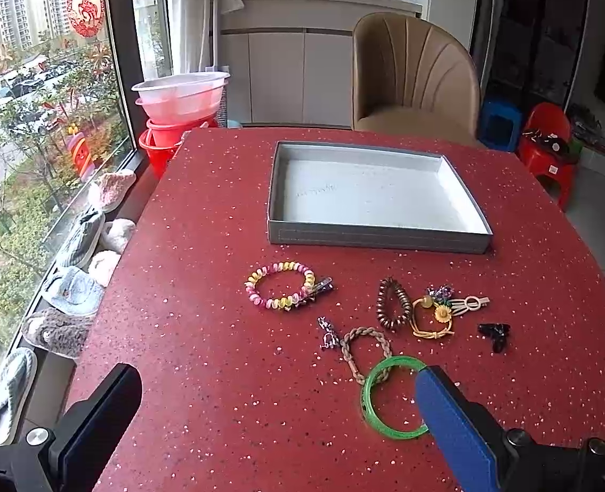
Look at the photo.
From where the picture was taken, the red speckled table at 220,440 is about twenty-two centimetres away.
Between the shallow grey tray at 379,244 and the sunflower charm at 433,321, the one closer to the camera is the sunflower charm.
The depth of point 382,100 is one hundred fifteen centimetres.
